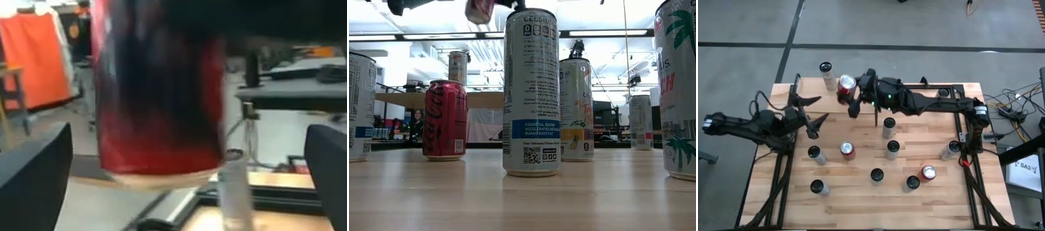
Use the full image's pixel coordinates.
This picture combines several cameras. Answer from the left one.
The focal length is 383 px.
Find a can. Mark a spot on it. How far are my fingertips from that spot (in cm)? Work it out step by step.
Where the fingertips would meet: at (190, 139), depth ~ 11.0 cm
Can: at (158, 59), depth ~ 17.6 cm
Ahead = object depth - fingertip depth = 17.6 - 11.0 = 6.6 cm
Right of the fingertips ~ -0.9 cm
Down from the fingertips ~ -2.5 cm
Distance = sqrt(ahead**2 + right**2 + down**2) = sqrt(6.6**2 + (-0.9)**2 + (-2.5)**2) = 7.1 cm
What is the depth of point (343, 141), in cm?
9.1
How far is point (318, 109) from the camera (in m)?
1.066
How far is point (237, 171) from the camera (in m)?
0.646
